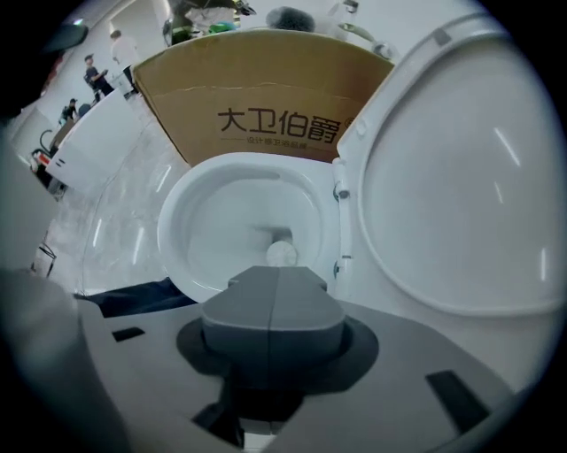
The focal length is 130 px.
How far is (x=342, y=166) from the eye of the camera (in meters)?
0.253

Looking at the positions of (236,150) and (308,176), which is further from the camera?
(236,150)

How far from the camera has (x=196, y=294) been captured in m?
0.211

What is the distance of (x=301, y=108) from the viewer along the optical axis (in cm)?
26.3

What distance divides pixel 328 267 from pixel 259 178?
27.9cm

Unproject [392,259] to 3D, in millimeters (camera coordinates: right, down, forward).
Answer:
(125, 34, 124)

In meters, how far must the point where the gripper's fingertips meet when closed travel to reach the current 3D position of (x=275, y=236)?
0.374

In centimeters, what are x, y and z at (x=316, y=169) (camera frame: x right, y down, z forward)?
(8.8, -14.5, 30.3)

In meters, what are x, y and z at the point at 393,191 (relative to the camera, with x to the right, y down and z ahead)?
(0.143, -0.048, 0.137)

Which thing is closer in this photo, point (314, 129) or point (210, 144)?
point (314, 129)

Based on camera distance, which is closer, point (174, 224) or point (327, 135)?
point (174, 224)

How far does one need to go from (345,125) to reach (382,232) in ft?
1.033

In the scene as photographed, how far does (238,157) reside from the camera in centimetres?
29.6

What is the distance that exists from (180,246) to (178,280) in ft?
0.250

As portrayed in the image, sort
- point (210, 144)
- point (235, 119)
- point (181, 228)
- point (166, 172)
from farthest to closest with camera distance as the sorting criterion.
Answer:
point (166, 172), point (210, 144), point (235, 119), point (181, 228)

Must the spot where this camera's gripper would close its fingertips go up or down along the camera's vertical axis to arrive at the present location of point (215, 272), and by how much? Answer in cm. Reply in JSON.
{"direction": "down", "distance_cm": 5.1}

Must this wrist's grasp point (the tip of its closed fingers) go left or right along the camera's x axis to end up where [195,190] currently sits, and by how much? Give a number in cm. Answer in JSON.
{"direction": "left", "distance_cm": 19.7}

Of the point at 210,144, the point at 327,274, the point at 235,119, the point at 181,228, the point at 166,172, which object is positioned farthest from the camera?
the point at 166,172

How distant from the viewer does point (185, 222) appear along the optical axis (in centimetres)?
28.6

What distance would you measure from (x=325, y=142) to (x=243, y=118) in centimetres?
24.5

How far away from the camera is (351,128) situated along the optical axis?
20.8 cm

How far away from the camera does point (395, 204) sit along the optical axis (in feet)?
0.437

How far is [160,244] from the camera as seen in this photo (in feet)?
0.734

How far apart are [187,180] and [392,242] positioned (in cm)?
39.5

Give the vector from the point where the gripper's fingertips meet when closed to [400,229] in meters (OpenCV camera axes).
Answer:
(0.143, -0.053, 0.017)

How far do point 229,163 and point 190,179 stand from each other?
9.9cm

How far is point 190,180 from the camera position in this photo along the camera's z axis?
269 mm
